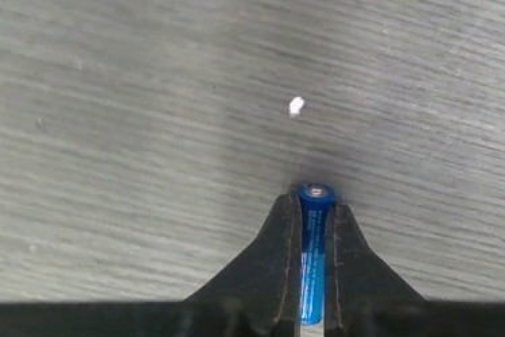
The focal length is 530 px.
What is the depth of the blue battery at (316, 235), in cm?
15.7
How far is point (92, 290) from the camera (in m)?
0.163
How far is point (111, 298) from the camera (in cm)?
16.4
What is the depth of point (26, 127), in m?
0.142
